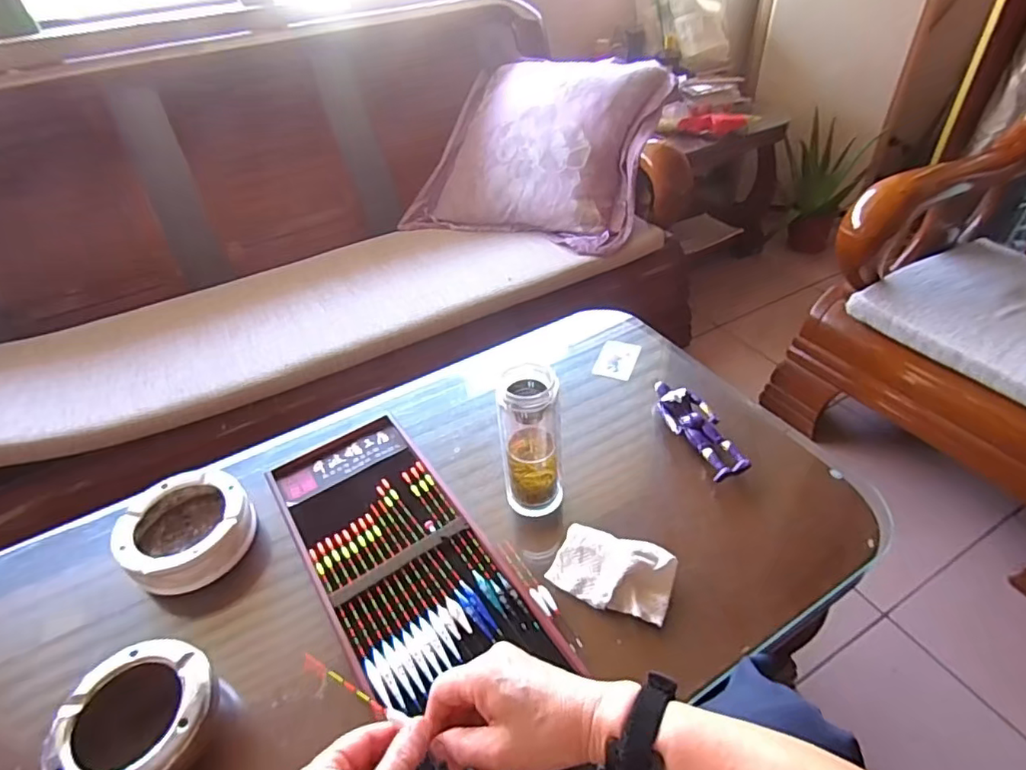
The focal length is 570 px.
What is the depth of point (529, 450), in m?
0.627
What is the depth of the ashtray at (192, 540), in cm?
68.0
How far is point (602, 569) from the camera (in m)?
0.598
